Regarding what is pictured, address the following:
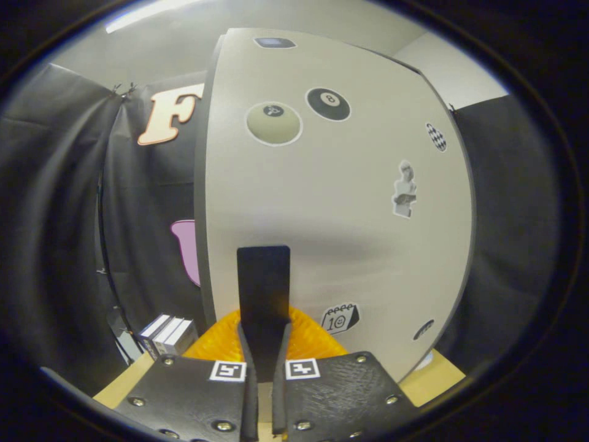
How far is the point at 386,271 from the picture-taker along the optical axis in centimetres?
15.5

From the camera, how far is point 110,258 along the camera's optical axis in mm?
359

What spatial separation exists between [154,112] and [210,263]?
0.581m

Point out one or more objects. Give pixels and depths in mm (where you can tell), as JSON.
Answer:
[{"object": "cabinet door", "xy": [337, 233], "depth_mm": 137}, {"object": "tabletop", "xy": [122, 382]}]

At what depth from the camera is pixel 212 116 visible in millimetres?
108

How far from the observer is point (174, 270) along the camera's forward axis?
0.419 metres

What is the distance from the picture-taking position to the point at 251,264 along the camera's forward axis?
111 millimetres

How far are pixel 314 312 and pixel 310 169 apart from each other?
0.118 m

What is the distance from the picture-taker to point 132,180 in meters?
0.385

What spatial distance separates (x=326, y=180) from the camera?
0.131m

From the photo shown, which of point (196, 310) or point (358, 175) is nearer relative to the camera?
point (358, 175)

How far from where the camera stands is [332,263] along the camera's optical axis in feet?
0.452

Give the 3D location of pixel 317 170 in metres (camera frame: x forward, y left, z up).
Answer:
(0.129, -0.016, 0.038)

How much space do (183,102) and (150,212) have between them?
360mm

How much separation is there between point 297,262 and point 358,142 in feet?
0.363

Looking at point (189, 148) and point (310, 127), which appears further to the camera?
point (189, 148)

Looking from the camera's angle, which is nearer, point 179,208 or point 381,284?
point 381,284

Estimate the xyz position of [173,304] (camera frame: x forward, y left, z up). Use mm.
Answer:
(417, 312, -254)
